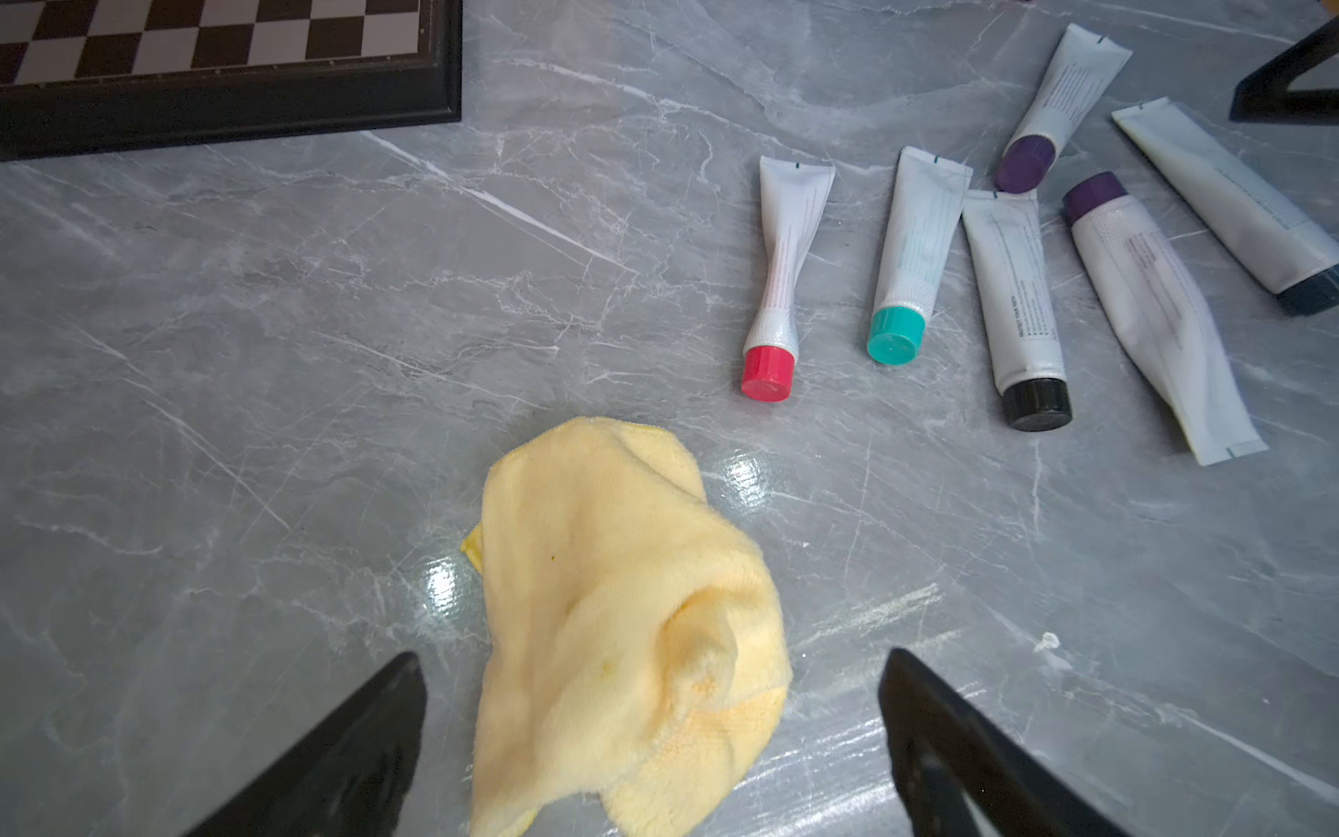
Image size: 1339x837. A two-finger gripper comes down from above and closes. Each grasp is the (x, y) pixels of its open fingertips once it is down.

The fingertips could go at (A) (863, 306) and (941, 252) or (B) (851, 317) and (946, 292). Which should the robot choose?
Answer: B

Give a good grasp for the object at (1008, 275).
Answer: [[946, 287], [1064, 315]]

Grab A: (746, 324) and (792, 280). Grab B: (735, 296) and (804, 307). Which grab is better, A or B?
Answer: B

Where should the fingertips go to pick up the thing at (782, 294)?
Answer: [[729, 258], [837, 278]]

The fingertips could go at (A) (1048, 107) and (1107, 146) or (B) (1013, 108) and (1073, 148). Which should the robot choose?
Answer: B

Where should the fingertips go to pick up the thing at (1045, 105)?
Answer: [[1015, 98], [1084, 138]]

